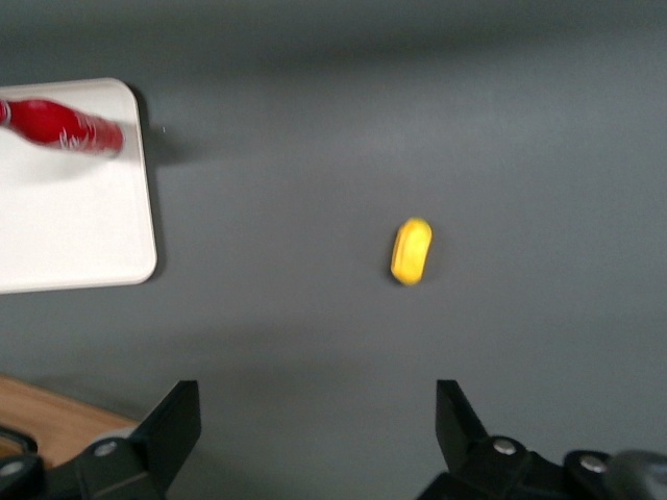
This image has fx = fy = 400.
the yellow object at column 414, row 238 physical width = 42 millimeters
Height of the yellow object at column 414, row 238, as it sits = 44 millimeters
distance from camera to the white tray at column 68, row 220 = 539 millimeters
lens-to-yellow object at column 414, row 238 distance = 503 millimeters
